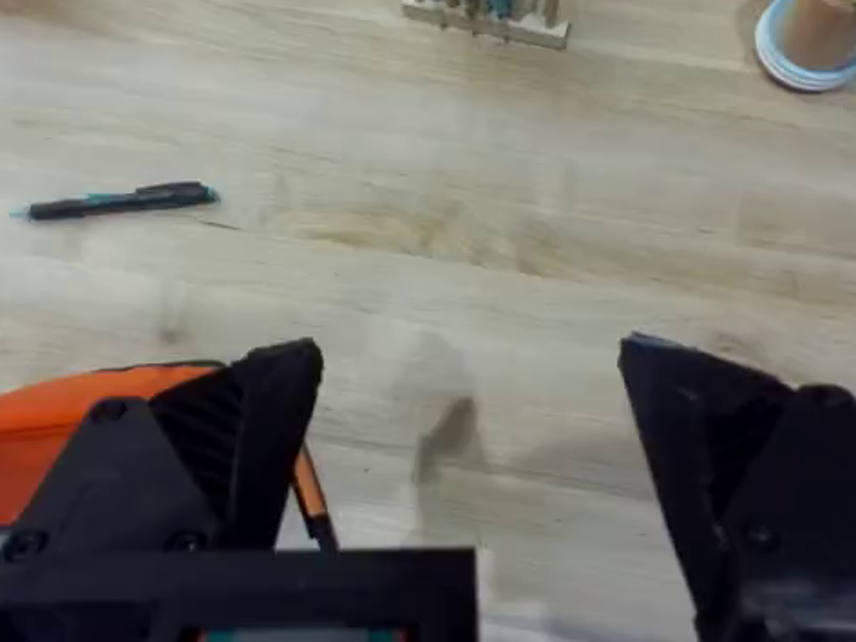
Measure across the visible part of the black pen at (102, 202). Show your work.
Real span ≈ 13.6 cm
Edges: (23, 210), (214, 191)
Span in the image = √((214 − 23)² + (210 − 191)²) = 192 px
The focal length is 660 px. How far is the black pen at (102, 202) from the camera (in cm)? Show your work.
Depth = focal length × real span ÷ span in the image = 660 × 13.6 ÷ 192 = 46.8 cm
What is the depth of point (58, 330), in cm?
45.8
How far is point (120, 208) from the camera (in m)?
0.476
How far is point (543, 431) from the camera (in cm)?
43.2
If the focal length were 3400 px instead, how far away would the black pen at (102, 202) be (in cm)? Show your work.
Depth = focal length × real span ÷ span in the image = 3400 × 13.6 ÷ 192 = 240.8 cm
